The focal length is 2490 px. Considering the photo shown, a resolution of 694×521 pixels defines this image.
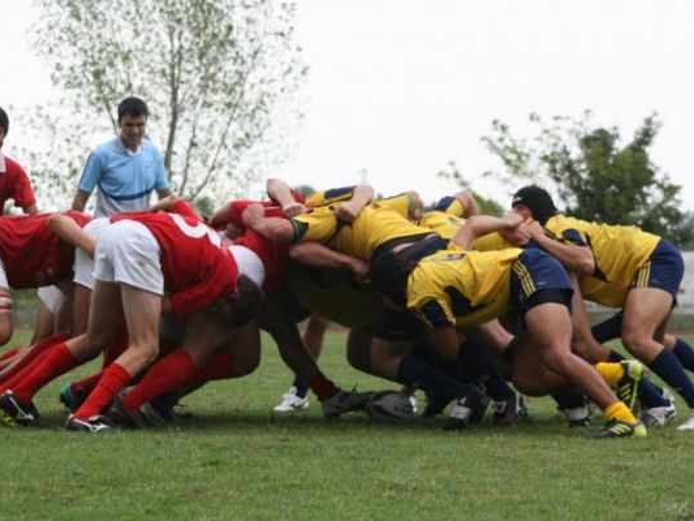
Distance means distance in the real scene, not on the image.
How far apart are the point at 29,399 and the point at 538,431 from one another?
10.6ft

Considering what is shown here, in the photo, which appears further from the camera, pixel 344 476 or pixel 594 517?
pixel 344 476

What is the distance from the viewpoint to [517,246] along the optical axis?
16438mm

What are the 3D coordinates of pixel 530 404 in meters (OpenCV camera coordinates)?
(1.51, 1.18, 20.47)

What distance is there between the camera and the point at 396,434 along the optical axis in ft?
49.8

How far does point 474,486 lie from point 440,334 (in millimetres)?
4278

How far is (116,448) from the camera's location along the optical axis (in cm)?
1316

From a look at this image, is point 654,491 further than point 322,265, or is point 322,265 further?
point 322,265

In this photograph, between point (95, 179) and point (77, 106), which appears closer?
point (95, 179)

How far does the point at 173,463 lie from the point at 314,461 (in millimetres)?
758

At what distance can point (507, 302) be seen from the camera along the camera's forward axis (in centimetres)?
1527

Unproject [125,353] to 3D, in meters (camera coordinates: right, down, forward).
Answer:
(-1.34, 0.56, 15.09)

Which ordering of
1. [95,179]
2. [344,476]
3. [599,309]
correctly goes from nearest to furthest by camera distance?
[344,476]
[95,179]
[599,309]

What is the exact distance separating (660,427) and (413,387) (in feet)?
6.41

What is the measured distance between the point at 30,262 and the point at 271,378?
10150mm

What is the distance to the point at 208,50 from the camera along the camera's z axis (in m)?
72.1

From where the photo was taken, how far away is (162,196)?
20781 millimetres

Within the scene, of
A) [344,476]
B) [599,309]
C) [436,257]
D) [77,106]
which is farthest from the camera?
[77,106]

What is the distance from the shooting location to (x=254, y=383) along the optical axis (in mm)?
25125

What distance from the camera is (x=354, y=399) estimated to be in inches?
687

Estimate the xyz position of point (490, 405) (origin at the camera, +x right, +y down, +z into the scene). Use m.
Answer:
(1.11, 1.12, 19.23)

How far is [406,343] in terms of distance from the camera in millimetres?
16609

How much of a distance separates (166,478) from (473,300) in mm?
4093
